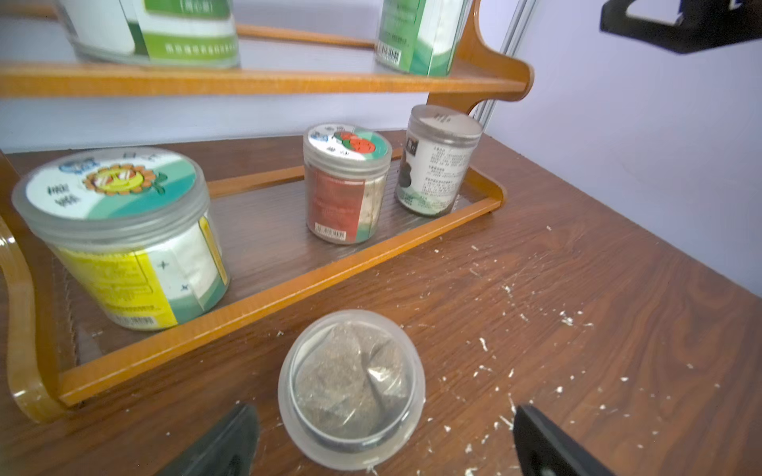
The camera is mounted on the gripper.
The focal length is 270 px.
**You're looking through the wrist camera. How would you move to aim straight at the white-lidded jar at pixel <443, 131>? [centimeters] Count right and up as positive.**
[6.6, 7.2]

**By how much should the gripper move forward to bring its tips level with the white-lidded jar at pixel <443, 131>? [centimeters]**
24.8

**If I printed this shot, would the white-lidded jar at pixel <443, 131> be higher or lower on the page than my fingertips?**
higher

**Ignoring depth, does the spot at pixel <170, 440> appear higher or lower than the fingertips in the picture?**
lower

